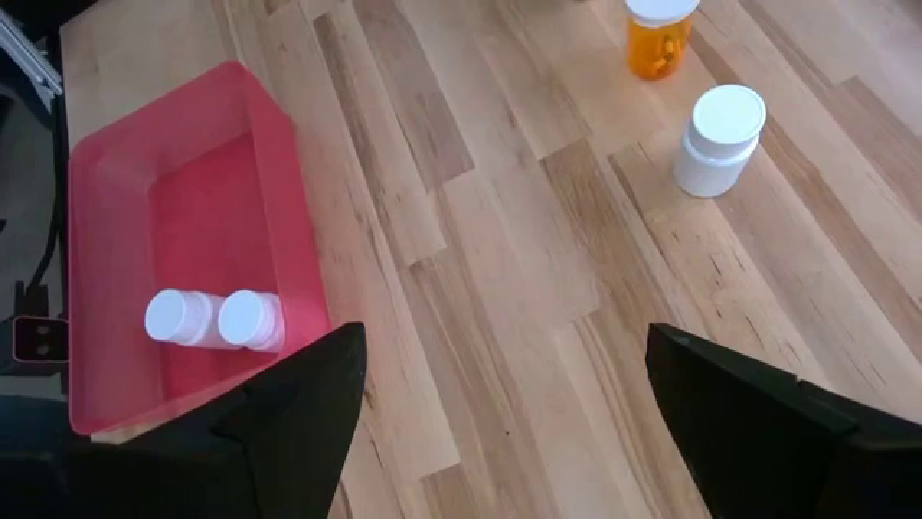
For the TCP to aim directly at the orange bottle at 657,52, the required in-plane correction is 11.5 cm right and 7.6 cm up.
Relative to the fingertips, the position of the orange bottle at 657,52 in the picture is higher.
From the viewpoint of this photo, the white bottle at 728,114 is 24.5 cm away.
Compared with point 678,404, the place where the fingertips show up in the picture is higher.
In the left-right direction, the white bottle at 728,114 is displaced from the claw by 12.6 cm right.
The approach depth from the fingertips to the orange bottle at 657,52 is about 24.3 cm.
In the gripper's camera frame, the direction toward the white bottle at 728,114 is up.
